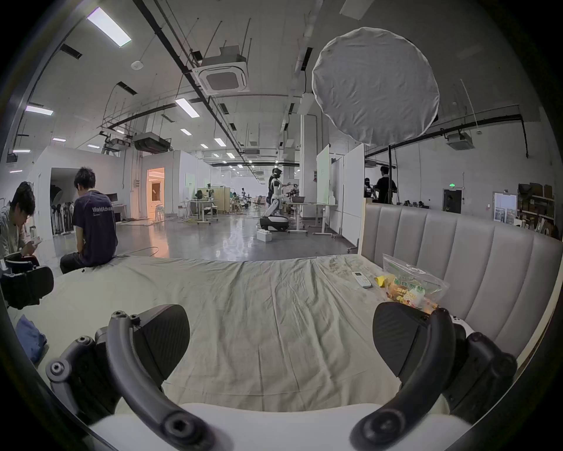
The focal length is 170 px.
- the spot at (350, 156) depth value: 2.819 meters.
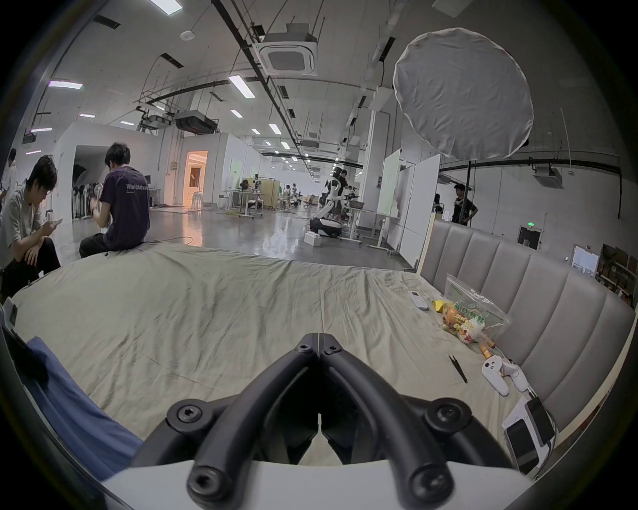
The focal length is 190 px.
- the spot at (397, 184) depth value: 3.817 meters.
